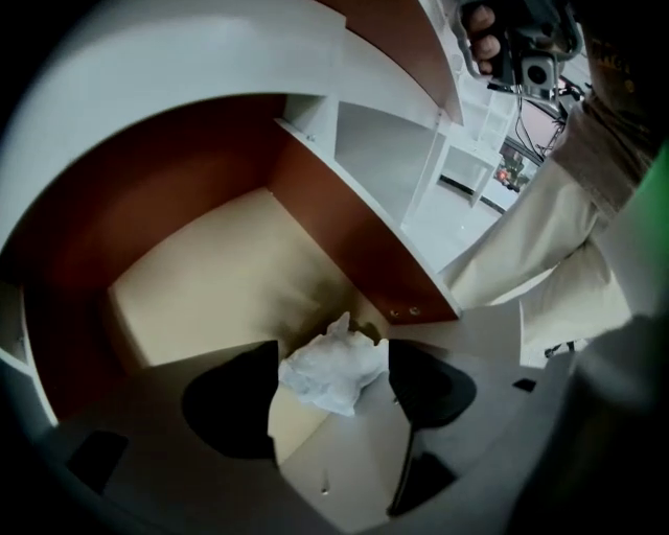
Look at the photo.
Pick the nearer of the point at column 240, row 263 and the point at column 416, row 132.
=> point at column 240, row 263
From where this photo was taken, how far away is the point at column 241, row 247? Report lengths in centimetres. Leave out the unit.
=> 16.8
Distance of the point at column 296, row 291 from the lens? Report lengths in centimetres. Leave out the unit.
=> 17.5
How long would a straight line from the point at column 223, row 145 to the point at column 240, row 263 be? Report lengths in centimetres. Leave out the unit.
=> 12.7
